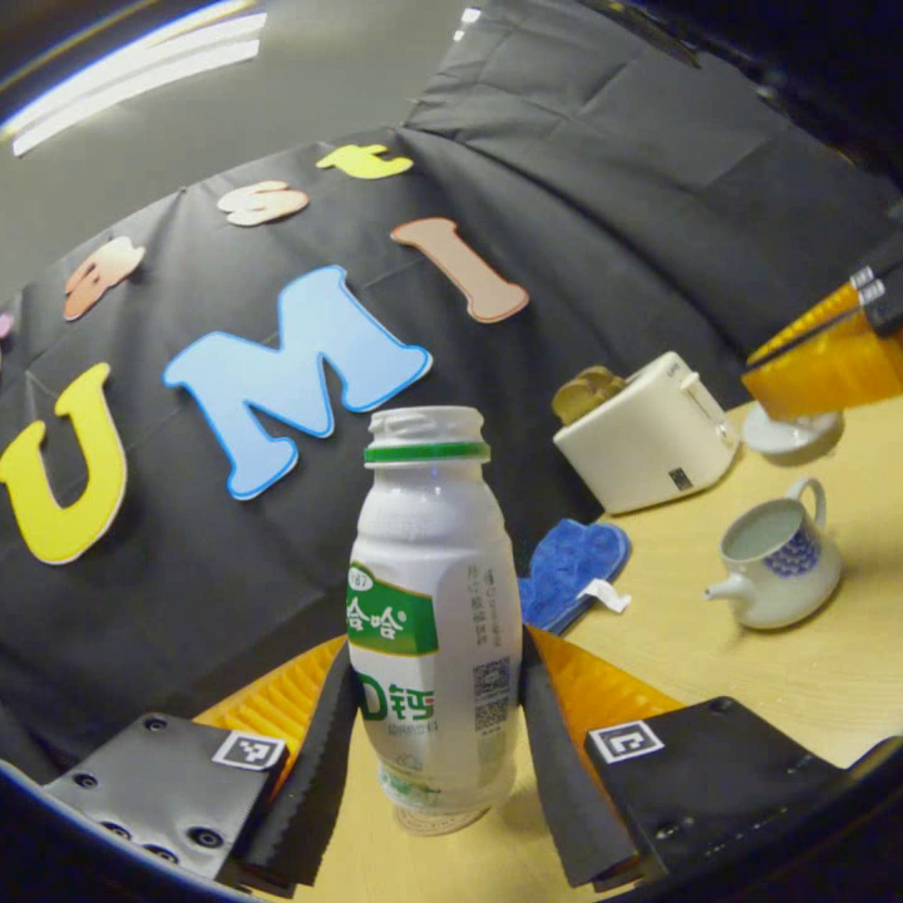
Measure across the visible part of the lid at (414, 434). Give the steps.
Actual size ~ 3.1 cm
Edge pixels: (373, 436), (480, 432)
Size in pixels = sqrt((480 - 373)**2 + (436 - 432)**2) = 107 px
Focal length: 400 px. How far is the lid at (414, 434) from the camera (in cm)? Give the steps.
Distance from the camera = focal length * actual size / size in pixels = 400 * 3.1 / 107 = 11.6 cm
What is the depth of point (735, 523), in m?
0.211
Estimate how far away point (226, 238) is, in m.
0.667
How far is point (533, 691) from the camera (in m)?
0.095
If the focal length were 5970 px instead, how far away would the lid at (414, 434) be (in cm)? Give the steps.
Distance from the camera = focal length * actual size / size in pixels = 5970 * 3.1 / 107 = 173.0 cm
